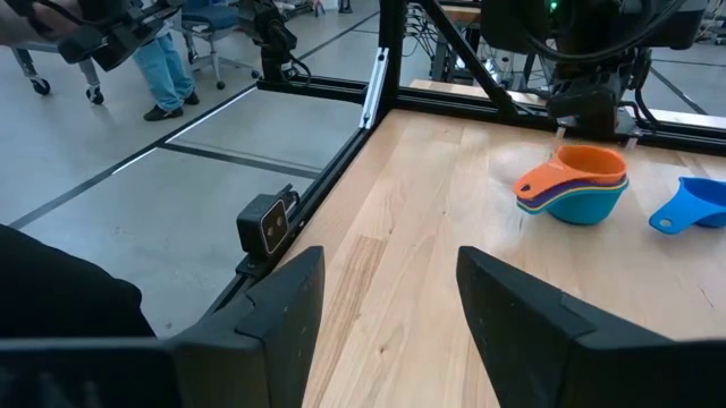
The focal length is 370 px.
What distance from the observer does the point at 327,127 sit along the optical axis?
2474mm

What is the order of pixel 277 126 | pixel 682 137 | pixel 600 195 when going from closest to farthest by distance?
pixel 600 195, pixel 682 137, pixel 277 126

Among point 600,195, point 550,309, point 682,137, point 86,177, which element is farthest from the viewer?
point 86,177

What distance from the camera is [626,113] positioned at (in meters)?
0.63

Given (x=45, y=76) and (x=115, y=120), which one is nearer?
(x=115, y=120)

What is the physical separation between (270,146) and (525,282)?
2276 mm

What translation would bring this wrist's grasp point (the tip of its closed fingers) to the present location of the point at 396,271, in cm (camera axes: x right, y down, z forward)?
(2.4, 4.9, 26.1)

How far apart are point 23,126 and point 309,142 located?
1911mm

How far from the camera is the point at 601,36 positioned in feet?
1.11

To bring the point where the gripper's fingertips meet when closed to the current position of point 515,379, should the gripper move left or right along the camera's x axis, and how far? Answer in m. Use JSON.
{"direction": "right", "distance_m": 0.022}

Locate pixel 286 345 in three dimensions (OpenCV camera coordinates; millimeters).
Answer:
(-14, 26, 67)

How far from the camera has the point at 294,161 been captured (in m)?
2.11

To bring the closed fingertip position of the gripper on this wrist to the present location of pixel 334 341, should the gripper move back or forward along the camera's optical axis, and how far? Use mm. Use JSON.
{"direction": "forward", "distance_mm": 196}

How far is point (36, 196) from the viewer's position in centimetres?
178.9

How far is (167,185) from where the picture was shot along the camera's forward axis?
6.191ft

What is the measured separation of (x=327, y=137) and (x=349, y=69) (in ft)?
4.10

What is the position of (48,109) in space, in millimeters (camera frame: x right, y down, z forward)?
(-2263, -680, 2632)

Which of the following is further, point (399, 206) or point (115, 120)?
point (115, 120)

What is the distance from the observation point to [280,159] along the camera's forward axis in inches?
83.43

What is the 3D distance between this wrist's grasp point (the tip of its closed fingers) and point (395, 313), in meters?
0.23

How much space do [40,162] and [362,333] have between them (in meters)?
2.52

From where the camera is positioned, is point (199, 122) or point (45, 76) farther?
point (45, 76)

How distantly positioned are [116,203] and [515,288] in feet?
6.78

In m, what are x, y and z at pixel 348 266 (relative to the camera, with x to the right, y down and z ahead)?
(-0.013, 0.064, 0.373)

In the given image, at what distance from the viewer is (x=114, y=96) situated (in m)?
2.85

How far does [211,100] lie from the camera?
2846 mm

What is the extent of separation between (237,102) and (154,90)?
56.5 cm
